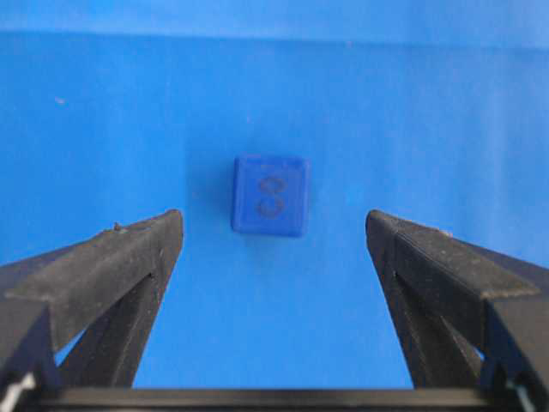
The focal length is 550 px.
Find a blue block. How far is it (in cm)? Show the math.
Pixel: (270, 195)
Edge pixels: (268, 234), (272, 155)
Size in the image = √((272 - 268)² + (234 - 155)²) = 79 px
Real size ≈ 4.0 cm
Depth = focal length × real size / size in the image = 550 × 4.0 / 79 = 27.8 cm
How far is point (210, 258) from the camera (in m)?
0.32
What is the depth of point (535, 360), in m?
0.08
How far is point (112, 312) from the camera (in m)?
0.14
